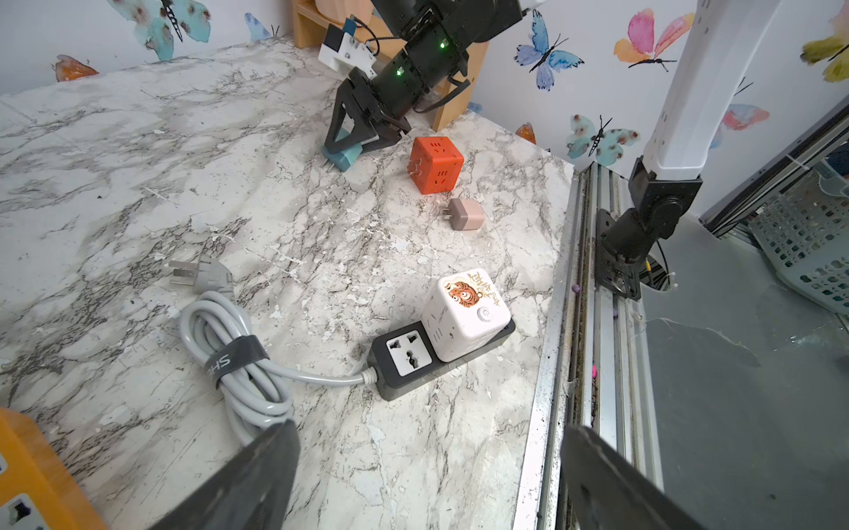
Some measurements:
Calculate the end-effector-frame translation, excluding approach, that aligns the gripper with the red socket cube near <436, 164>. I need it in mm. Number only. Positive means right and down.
[11, -20]
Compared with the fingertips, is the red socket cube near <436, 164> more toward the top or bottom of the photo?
top
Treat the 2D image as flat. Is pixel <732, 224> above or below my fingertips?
above
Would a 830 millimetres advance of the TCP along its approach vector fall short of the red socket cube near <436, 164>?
no
